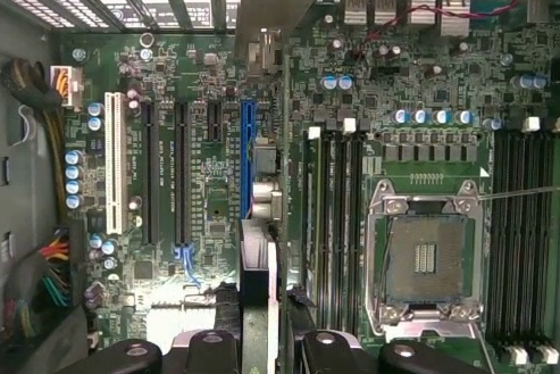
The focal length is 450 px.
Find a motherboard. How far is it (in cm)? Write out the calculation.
Position in the image: (375, 148)
Edges: (67, 200), (556, 200)
Size in pixels = 556 - 67 = 489 px
Real size: about 31.1 cm
Depth = focal length * real size / size in pixels = 450 * 31.1 / 489 = 28.6 cm
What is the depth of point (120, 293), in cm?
28.6
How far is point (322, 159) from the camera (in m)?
0.282
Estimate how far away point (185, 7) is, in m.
0.229
